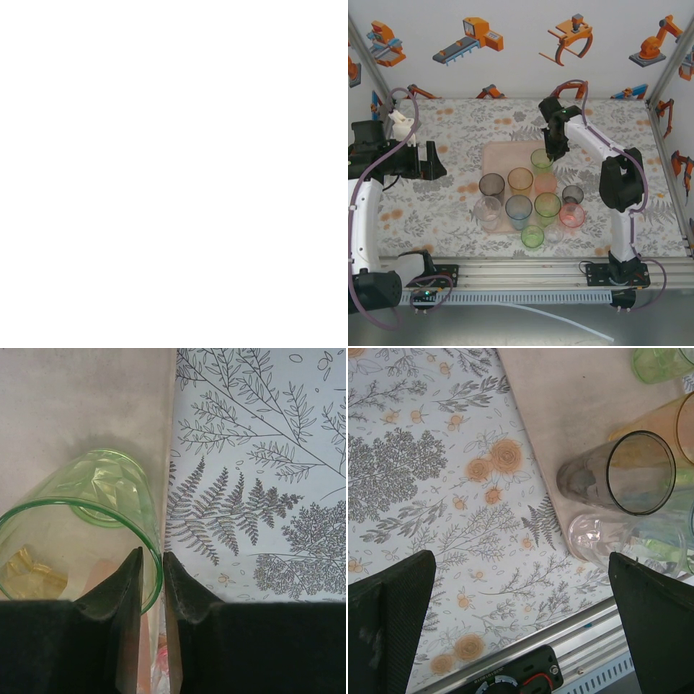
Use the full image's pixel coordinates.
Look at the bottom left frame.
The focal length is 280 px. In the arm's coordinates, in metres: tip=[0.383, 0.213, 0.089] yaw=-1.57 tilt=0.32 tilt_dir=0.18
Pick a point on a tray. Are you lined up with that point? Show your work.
Tray: pixel (32, 413)
Going straight down, the gripper lands at: (160, 494)
Gap right in the picture ≈ -0.083 m
Gap up in the picture ≈ 0.057 m
Picture right, in the arm's axes = (cos(yaw), sin(yaw)) = (cos(-1.57), sin(-1.57)) = (0.001, -1.000)
Picture up, in the arm's axes = (-sin(yaw), cos(yaw)) = (1.000, 0.001)
Move = gap right × picture right + gap up × picture up = -0.083 × (0.001, -1.000) + 0.057 × (1.000, 0.001) = (0.057, 0.083) m
Target = tip + move = (0.383, 0.213) + (0.057, 0.083) = (0.440, 0.296) m
Distance to move = √(0.057² + 0.083²) = 0.101 m
Lined up (within 0.02 m)? 0.101 ≥ 0.02, so no
